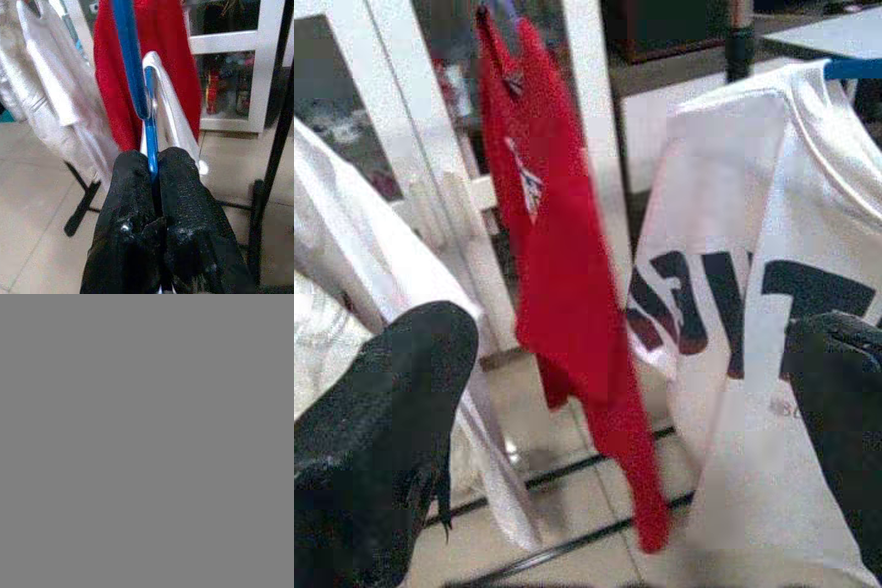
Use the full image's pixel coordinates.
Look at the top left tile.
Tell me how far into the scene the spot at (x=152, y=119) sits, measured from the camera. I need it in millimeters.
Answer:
97 millimeters from the camera.
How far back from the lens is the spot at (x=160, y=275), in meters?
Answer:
0.061 meters from the camera.
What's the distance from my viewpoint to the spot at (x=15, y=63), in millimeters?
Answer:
Depth: 418 millimeters.
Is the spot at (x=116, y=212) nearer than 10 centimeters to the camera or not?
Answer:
Yes
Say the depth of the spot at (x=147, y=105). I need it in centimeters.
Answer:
8.4 centimeters from the camera.
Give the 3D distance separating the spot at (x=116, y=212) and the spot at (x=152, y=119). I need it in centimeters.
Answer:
Best guess: 4.6 centimeters.
